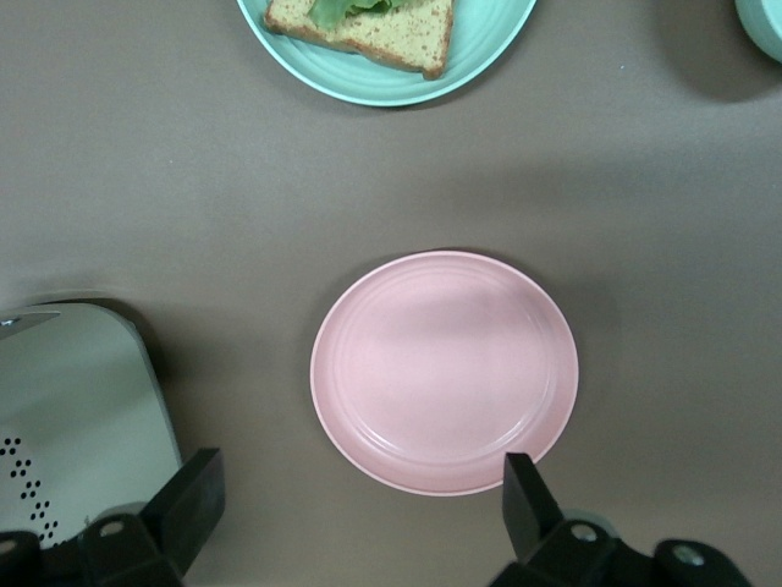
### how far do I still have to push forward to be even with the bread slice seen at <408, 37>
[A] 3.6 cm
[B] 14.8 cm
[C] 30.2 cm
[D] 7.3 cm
B

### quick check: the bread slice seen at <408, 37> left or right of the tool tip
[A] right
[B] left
A

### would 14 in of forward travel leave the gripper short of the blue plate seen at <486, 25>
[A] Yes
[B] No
B

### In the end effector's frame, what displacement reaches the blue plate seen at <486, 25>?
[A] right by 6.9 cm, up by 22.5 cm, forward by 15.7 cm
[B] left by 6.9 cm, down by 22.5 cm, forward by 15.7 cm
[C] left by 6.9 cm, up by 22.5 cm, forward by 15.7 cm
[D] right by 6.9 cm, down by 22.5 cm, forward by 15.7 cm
A

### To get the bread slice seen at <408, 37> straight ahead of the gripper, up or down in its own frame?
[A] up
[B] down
A

